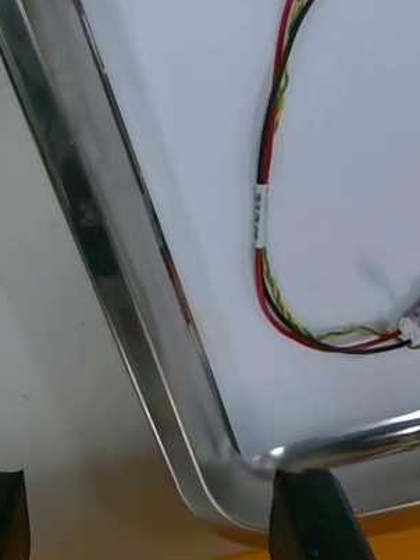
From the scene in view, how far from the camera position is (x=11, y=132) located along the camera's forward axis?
0.186m

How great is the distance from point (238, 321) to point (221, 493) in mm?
64

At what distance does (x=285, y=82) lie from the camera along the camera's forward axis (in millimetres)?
179

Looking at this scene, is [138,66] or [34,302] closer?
[138,66]

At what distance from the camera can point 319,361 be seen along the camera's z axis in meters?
0.220

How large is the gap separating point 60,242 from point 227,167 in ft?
0.225

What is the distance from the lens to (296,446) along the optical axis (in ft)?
0.766

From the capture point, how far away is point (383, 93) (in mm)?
182

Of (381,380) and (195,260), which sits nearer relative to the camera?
(195,260)

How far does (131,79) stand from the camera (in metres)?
0.178

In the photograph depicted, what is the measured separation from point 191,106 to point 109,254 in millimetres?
58

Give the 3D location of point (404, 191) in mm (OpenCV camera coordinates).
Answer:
(67, -31, 195)

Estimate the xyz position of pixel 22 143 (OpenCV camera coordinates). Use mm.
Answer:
(-67, -49, 188)

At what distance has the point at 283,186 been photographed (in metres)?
0.193

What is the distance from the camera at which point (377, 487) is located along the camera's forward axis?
218 mm

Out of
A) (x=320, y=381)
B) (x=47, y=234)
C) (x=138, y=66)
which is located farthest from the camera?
(x=320, y=381)

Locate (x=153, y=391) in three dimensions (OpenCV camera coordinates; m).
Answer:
(-0.019, 0.037, 0.191)

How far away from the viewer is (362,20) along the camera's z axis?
0.566 feet

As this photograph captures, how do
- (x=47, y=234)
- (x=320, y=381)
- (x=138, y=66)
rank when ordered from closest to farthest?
(x=138, y=66) < (x=47, y=234) < (x=320, y=381)

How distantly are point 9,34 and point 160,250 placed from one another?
8.9 centimetres

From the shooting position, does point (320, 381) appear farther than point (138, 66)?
Yes
